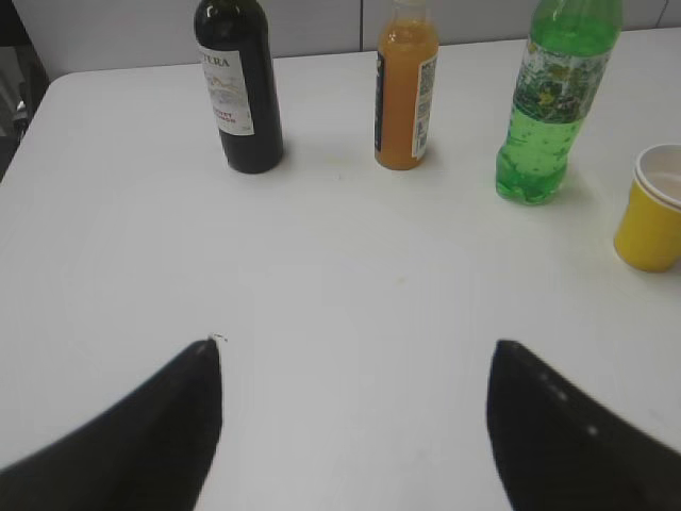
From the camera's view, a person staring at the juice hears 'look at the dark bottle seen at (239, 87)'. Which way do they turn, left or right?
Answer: Left
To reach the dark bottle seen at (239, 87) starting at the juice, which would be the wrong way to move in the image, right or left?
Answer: Right
